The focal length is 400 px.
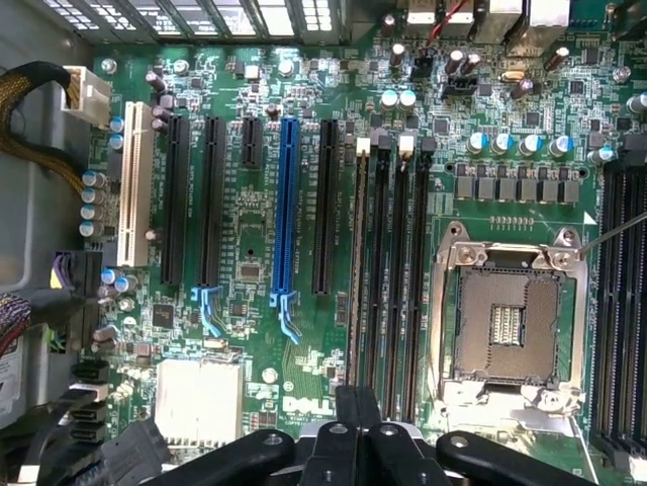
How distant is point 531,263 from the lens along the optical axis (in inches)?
7.98

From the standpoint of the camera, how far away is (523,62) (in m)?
0.204

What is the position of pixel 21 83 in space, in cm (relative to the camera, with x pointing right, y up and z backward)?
(-12.0, 6.6, -15.7)

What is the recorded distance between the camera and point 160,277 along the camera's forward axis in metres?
0.220

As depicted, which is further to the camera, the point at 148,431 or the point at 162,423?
the point at 162,423

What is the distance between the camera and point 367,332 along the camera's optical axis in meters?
0.208

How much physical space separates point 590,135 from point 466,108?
6.3 centimetres

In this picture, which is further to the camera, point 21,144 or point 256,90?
point 256,90

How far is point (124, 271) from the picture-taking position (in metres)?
0.220

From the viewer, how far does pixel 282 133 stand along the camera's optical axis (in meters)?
0.205

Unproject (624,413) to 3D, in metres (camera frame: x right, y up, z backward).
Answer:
(0.151, -0.083, -0.197)

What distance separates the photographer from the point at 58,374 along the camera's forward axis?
21.5 centimetres

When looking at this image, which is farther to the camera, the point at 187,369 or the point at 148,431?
the point at 187,369

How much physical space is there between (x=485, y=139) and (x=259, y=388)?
17.6 cm

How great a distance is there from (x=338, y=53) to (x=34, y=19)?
0.494ft

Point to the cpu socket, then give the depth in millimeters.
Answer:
(509, 324), 204 millimeters

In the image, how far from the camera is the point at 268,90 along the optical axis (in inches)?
8.49

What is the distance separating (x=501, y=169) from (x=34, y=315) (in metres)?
0.221
